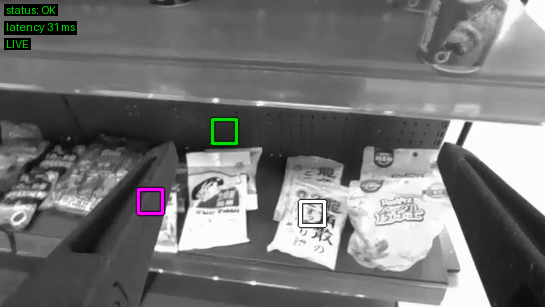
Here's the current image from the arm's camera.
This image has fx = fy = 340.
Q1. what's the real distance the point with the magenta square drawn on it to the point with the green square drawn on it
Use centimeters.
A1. 74.3

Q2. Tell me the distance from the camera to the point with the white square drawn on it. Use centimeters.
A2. 70.5

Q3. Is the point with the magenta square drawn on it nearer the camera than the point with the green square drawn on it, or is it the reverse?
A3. point with the magenta square drawn on it

